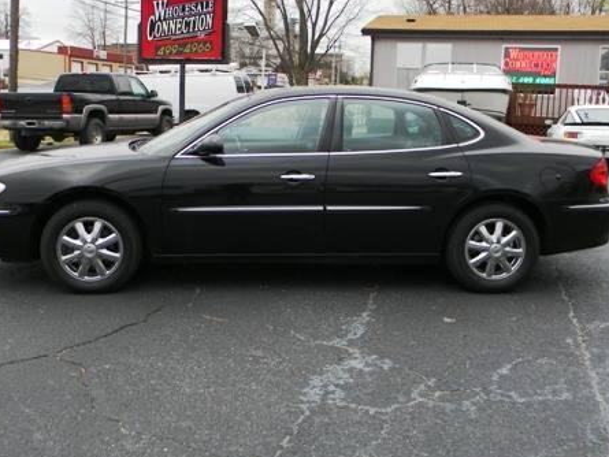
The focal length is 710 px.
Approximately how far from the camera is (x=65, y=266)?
16.3 ft

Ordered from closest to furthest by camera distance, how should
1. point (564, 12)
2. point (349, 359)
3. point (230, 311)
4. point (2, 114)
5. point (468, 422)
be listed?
1. point (468, 422)
2. point (349, 359)
3. point (230, 311)
4. point (2, 114)
5. point (564, 12)

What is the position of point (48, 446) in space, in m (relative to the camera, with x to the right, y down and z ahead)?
(-1.07, 0.91, 2.99)

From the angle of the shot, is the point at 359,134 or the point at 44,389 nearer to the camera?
the point at 44,389

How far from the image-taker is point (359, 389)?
3591 mm

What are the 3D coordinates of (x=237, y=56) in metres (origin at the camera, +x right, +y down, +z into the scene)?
(-5.34, -13.68, 55.80)

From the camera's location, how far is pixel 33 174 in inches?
194

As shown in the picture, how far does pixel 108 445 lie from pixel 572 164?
3837 millimetres

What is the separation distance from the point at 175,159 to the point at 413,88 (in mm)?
11083

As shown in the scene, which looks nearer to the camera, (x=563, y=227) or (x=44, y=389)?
(x=44, y=389)

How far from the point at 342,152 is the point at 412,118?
23.9 inches

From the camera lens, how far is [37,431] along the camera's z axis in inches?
122

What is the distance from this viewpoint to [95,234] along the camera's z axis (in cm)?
495

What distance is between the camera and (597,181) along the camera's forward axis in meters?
5.30

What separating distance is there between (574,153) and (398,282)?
5.36 feet

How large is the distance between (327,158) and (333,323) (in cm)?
121

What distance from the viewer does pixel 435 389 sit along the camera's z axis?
3607mm

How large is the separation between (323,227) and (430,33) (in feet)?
58.2

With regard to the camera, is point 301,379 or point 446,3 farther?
point 446,3

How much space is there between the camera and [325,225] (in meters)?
5.02

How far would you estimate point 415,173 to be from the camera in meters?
5.06

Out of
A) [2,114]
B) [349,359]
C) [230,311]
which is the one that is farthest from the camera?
[2,114]

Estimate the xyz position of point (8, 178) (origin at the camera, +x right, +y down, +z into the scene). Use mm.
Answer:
(-2076, -351, 4935)
